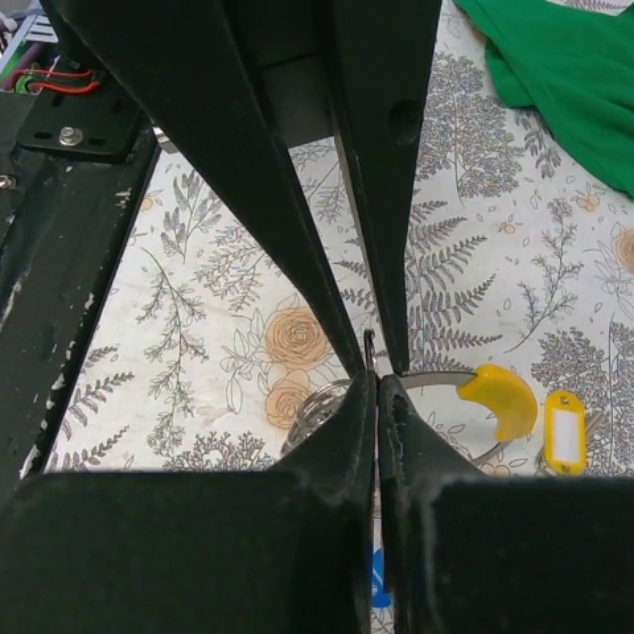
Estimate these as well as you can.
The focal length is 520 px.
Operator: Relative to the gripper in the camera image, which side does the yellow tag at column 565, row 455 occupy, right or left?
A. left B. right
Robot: B.
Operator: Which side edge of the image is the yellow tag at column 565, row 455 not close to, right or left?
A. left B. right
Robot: A.
